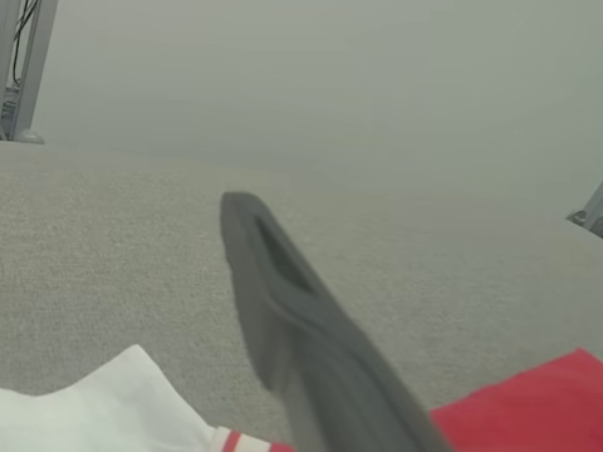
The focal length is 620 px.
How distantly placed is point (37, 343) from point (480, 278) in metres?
0.325

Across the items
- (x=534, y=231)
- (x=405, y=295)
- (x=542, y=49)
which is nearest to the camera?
(x=405, y=295)

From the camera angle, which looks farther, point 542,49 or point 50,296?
point 542,49

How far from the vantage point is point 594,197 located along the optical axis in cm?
123.3

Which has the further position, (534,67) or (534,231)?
(534,67)

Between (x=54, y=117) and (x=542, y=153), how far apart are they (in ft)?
2.531

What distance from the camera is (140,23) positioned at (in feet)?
2.252

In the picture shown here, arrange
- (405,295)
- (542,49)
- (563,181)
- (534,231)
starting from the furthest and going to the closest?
(563,181) → (542,49) → (534,231) → (405,295)

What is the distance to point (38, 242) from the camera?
1.013 ft

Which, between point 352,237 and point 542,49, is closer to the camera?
point 352,237

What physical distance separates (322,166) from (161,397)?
2.304 ft

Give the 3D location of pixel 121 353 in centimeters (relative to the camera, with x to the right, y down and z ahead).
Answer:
(-7.7, 5.7, 26.8)

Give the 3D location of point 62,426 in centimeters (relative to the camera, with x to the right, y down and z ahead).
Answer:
(-8.6, 7.5, 22.1)

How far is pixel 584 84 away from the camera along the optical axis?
3.494ft

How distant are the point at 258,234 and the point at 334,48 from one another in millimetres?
766

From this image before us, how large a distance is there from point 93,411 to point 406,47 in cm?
74.7

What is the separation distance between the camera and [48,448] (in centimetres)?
21.2

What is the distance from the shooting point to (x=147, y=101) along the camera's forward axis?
747 mm

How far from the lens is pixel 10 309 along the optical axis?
0.258m

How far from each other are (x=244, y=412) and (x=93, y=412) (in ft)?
0.219

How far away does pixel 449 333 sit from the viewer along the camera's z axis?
0.395 m

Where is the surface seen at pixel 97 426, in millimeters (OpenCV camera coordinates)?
(-74, 76, 228)

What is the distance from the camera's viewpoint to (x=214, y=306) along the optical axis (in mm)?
322
